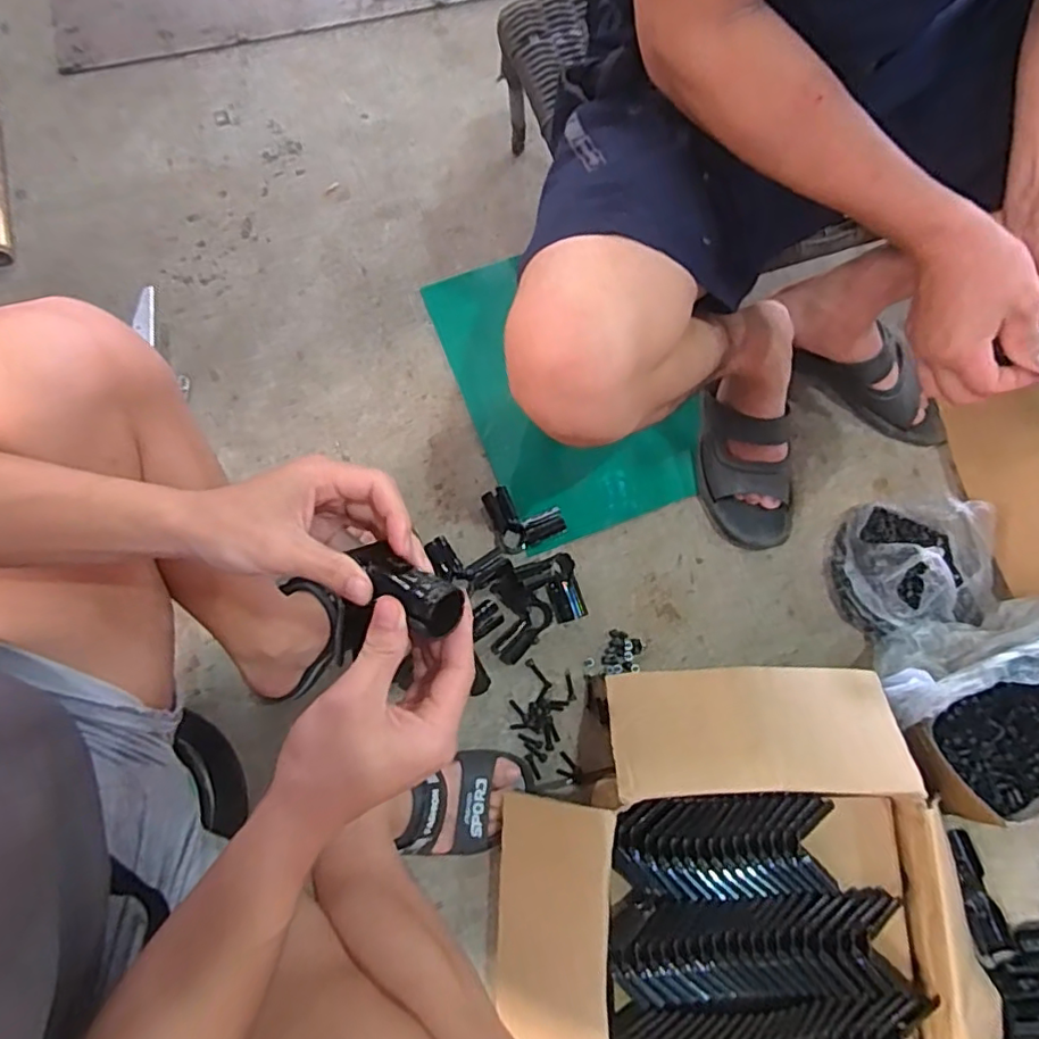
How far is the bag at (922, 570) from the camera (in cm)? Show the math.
Endpoints: (825, 572), (994, 572)
Actual size ≈ 20.1 cm
Size in pixels = 994 - 825 = 169 px
Focal length ≈ 650 px
Depth = focal length × actual size / size in pixels = 650 × 20.1 / 169 = 77.3 cm
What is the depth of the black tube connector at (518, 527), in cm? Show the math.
Endpoints: (494, 539), (560, 510)
Actual size ≈ 9.0 cm
Size in pixels = √((560 - 494)² + (539 - 510)²) = 72 px
Depth = focal length × actual size / size in pixels = 650 × 9.0 / 72 = 81.2 cm
